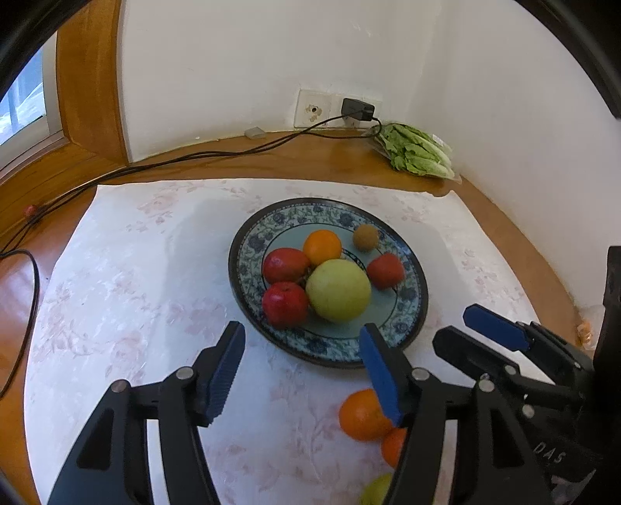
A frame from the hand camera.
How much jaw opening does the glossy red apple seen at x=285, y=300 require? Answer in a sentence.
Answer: The span of the glossy red apple seen at x=285, y=300 from edge to edge is 31 mm.
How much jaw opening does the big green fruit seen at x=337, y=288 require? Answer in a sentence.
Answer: The span of the big green fruit seen at x=337, y=288 from edge to edge is 43 mm.
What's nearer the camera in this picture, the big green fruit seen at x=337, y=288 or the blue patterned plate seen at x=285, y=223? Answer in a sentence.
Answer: Depth-wise, of the big green fruit seen at x=337, y=288 and the blue patterned plate seen at x=285, y=223, the nearer is the big green fruit.
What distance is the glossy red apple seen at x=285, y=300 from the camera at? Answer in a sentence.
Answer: The distance between the camera and the glossy red apple seen at x=285, y=300 comes out to 149 mm.
